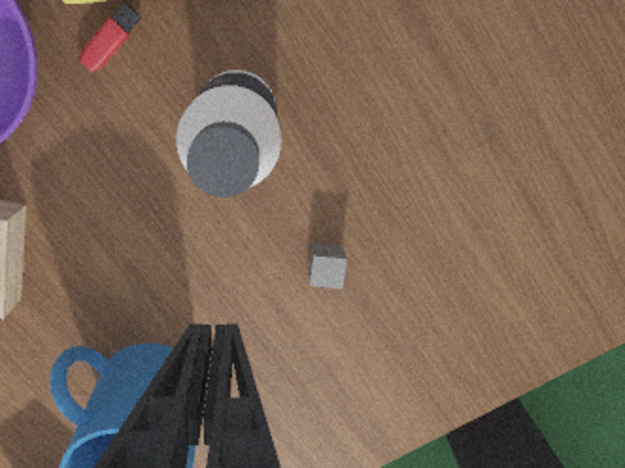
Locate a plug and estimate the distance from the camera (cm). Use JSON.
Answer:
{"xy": [108, 38], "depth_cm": 30.7}

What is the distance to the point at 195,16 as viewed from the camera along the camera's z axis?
0.316m

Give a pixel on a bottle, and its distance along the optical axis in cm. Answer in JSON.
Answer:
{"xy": [225, 142], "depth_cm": 21.8}

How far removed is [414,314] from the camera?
0.408 meters

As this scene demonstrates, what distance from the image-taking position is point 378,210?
1.231ft

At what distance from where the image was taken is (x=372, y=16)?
1.072ft

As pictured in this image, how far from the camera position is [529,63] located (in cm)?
34.7

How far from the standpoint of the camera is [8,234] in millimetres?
329

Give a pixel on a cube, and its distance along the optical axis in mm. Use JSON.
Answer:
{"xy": [327, 265], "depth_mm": 363}
